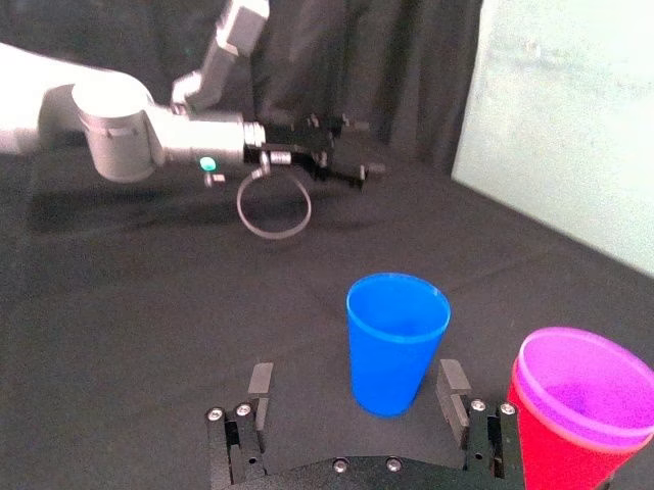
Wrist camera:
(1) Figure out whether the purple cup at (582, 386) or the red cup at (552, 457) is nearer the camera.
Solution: The red cup.
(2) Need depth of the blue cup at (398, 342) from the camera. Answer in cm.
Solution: ~22.4 cm.
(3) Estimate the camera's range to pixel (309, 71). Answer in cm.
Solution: ~83.0 cm.
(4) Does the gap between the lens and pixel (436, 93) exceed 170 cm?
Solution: No.
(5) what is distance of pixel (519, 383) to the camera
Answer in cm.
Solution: ~19.7 cm.
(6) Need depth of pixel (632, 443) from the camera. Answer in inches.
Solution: ~6.7 in.
